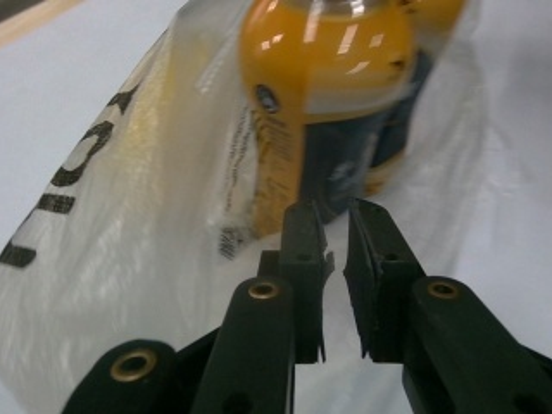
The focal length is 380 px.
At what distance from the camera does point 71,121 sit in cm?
28.8

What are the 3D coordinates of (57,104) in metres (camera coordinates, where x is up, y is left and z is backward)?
(0.080, 0.169, -0.299)

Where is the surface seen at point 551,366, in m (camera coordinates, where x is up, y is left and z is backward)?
(-0.024, -0.042, -0.054)

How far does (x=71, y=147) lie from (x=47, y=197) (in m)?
0.045

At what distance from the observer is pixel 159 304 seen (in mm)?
202

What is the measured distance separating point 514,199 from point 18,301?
315 mm

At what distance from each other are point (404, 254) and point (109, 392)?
5.6cm

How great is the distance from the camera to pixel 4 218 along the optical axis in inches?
9.34

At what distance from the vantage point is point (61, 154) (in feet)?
0.881

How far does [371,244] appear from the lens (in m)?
0.081

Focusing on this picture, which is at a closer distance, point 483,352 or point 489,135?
point 483,352

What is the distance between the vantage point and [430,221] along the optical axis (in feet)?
0.791

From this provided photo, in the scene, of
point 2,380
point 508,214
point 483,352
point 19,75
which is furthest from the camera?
point 19,75

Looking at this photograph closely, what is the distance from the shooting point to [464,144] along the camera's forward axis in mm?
281

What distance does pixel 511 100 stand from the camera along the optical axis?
0.314 metres

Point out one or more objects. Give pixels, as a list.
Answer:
- bottle (319, 95)

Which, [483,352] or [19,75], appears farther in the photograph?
[19,75]

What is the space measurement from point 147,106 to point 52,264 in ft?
0.450
